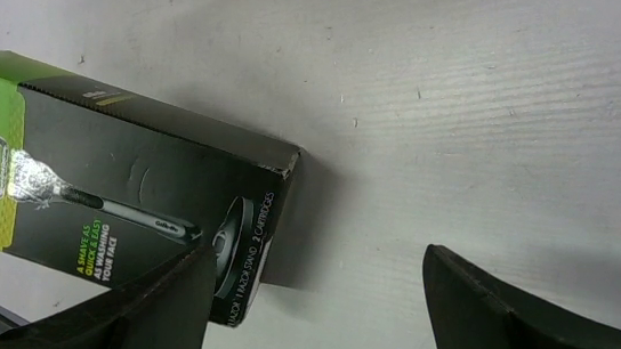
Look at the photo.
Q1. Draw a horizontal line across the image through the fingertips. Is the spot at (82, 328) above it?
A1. no

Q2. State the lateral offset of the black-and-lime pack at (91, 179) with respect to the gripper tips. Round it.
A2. 4 in left

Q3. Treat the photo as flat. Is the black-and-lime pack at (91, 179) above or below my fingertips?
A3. above

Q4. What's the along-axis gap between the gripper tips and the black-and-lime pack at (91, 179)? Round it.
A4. 3 in

